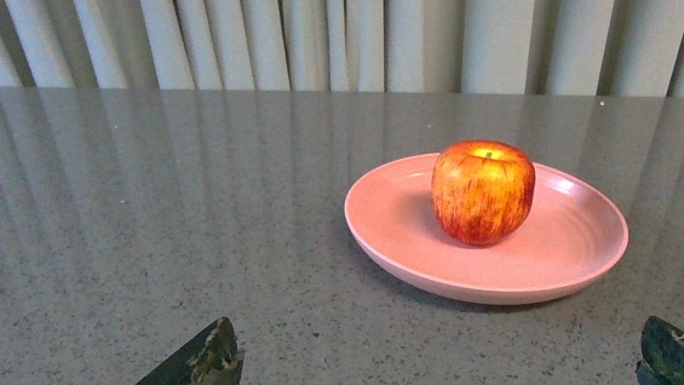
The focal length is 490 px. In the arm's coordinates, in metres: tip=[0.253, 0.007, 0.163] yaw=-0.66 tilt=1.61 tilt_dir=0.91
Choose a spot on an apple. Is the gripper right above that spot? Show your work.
Apple: pixel (483, 193)
Where the gripper would land: below the image
Offset right in the image ≈ 0.055 m
Offset up in the image ≈ 0.196 m
Image right, in the arm's axes = (cos(yaw), sin(yaw)) = (cos(-0.66), sin(-0.66)) = (0.790, -0.613)
Image up, in the arm's axes = (-sin(yaw), cos(yaw)) = (0.613, 0.790)
Move = offset right · image right + offset up · image up = 0.055 · (0.790, -0.613) + 0.196 · (0.613, 0.790) = (0.164, 0.121) m
Goal = tip + move = (0.253, 0.007) + (0.164, 0.121) = (0.417, 0.128) m
Length of the move = √(0.164² + 0.121²) = 0.204 m
Lined up (within 0.02 m)? 0.204 ≥ 0.02, so no
